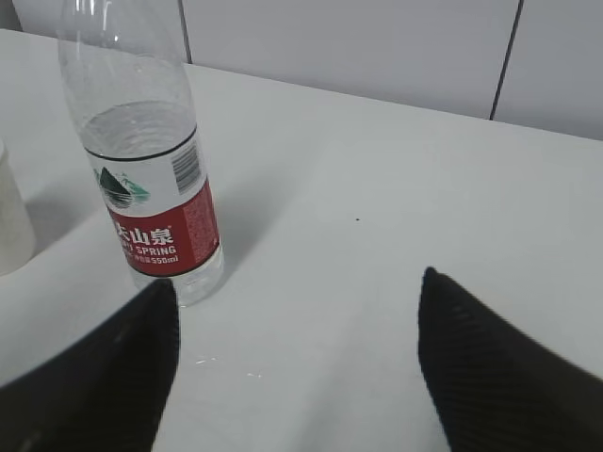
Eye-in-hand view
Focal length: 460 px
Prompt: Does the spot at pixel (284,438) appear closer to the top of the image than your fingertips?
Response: No.

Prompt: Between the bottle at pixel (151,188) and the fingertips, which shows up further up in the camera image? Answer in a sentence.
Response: In the camera image, the bottle at pixel (151,188) appears further up.

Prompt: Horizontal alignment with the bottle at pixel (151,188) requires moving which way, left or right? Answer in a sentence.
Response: To center on the bottle at pixel (151,188), the arm must translate left.

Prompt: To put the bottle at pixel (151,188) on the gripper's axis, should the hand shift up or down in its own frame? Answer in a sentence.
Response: To aim directly at the bottle at pixel (151,188), the end effector must shift, in its own frame, down.

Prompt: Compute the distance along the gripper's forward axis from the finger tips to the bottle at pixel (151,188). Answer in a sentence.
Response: The axial distance from the jaws to the bottle at pixel (151,188) is 0.134m.

